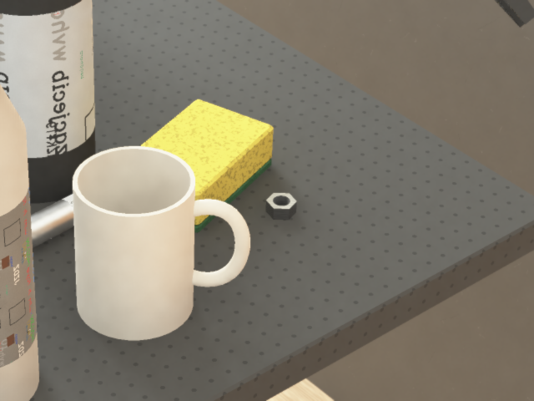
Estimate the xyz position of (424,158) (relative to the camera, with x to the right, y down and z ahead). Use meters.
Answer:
(0.120, -0.032, 1.273)

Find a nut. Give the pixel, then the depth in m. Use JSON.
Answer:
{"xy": [281, 205], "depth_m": 1.214}

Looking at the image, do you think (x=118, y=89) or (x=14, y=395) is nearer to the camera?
(x=14, y=395)

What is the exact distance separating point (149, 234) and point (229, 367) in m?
0.104

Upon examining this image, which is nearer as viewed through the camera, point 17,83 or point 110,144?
point 17,83

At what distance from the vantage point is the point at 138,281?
106.0 centimetres

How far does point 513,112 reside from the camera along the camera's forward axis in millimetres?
1741

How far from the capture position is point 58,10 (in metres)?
1.122

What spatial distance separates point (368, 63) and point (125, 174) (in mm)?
833

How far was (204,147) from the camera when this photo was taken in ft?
3.971

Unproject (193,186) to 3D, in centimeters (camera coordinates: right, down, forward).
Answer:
(-4.6, -0.9, 105.8)

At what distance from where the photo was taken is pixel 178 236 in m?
1.055

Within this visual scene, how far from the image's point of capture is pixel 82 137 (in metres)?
1.197

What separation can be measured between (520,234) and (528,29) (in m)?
0.519

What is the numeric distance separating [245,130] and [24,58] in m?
0.183

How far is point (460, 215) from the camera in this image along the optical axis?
47.81 inches

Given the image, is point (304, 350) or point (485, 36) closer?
point (304, 350)

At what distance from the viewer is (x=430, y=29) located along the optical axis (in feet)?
5.887
